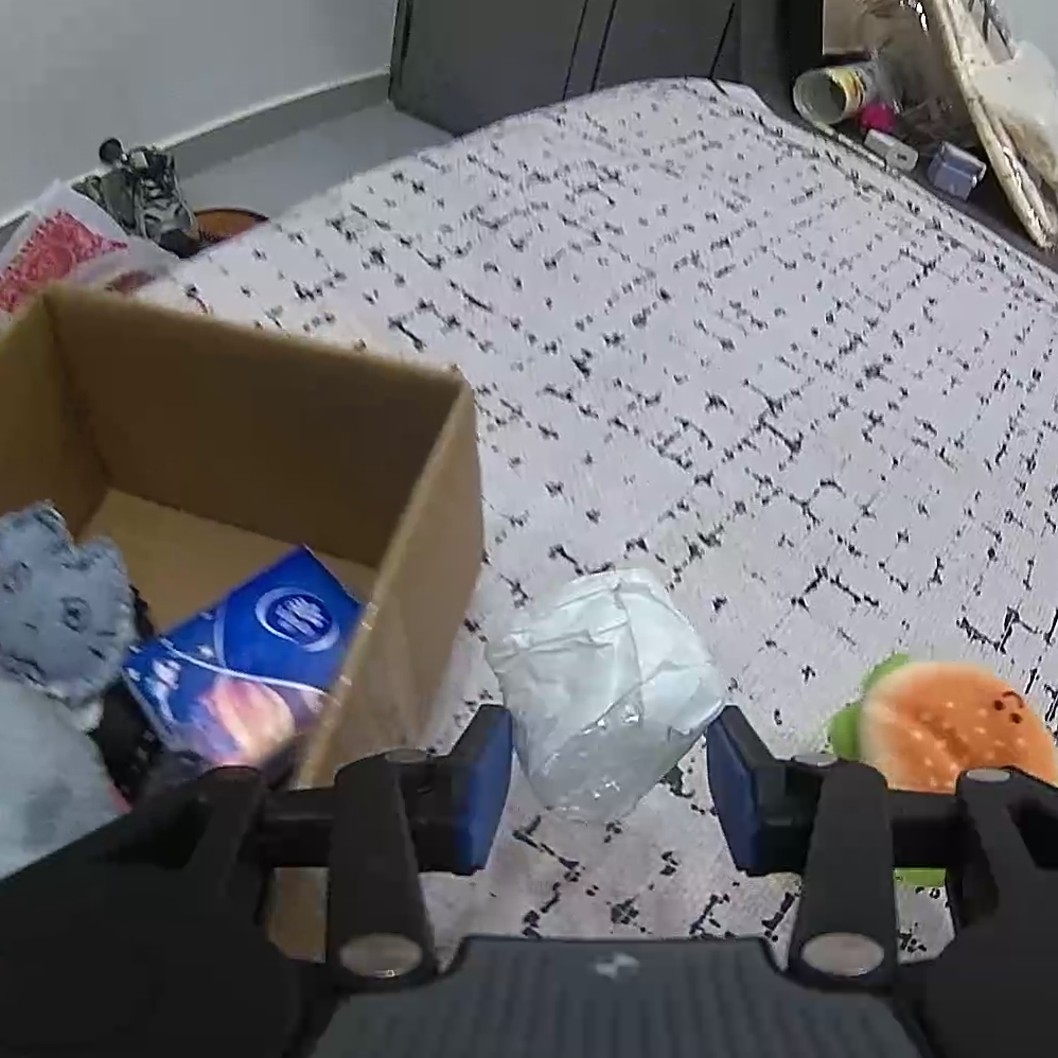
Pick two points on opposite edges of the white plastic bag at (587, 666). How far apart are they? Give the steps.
True span ≈ 4.0 cm
Edge pixels: (546, 599), (657, 780)
Apparent span = sqrt((657 - 546)^2 + (780 - 599)^2) = 212 px
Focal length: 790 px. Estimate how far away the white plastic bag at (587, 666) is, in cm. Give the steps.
Depth = focal length * true span / apparent span = 790 * 4.0 / 212 = 14.9 cm
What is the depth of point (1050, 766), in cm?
17.0
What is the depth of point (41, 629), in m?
0.186
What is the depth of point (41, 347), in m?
0.200
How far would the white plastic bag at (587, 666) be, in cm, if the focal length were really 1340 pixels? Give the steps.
Depth = focal length * true span / apparent span = 1340 * 4.0 / 212 = 25.3 cm
